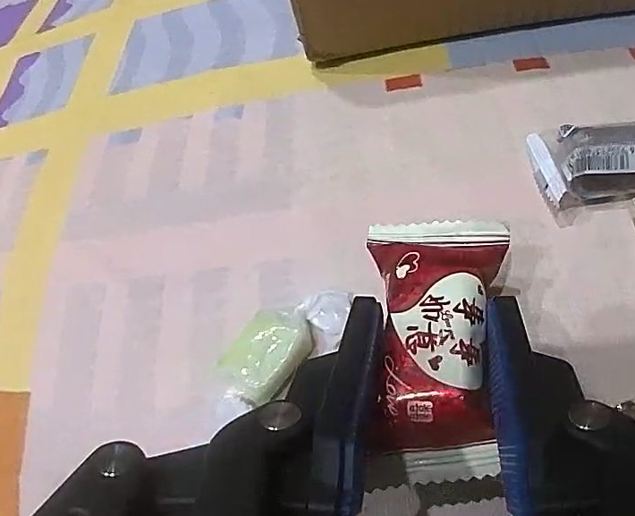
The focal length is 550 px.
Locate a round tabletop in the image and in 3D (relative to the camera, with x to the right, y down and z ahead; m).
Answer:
[100,121], at (-0.099, -0.057, 0.228)

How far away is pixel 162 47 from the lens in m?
0.248

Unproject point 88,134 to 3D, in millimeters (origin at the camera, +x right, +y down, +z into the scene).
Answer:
(-104, -50, 226)

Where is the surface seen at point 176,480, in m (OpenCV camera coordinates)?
(-0.023, 0.034, 0.078)

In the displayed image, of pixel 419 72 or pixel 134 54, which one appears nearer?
pixel 419 72

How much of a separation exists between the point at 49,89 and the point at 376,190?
0.192m

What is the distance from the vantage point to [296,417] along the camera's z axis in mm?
83

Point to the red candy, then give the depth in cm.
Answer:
(431, 353), 10.6 cm

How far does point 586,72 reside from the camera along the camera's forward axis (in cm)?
17.8

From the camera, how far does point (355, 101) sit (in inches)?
7.73

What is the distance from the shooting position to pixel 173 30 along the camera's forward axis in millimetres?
254

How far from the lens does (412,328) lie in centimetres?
11.0

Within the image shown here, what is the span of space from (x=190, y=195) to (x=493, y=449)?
13.3cm

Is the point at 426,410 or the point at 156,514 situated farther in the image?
the point at 426,410

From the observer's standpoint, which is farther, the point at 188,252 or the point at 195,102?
the point at 195,102

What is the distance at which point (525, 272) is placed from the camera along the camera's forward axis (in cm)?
14.6

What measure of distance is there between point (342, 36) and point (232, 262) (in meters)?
0.094

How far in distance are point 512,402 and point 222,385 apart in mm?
91

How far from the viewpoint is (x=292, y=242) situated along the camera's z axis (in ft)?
0.558
